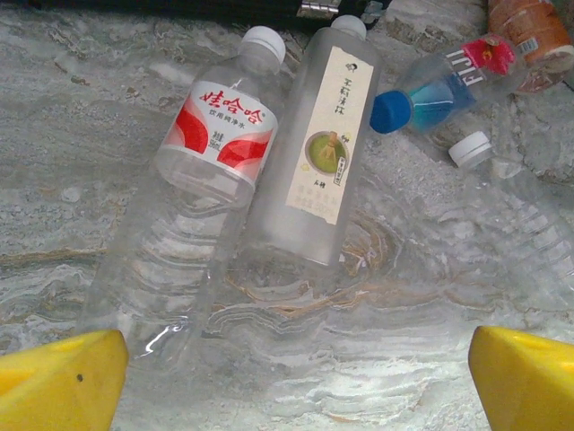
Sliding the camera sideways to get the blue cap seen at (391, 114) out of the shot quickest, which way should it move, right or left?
Left
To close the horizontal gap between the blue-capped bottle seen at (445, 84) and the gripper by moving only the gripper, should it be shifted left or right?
Right
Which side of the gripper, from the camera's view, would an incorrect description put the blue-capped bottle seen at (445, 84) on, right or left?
Left
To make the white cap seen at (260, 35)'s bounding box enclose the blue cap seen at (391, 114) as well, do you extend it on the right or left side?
Right
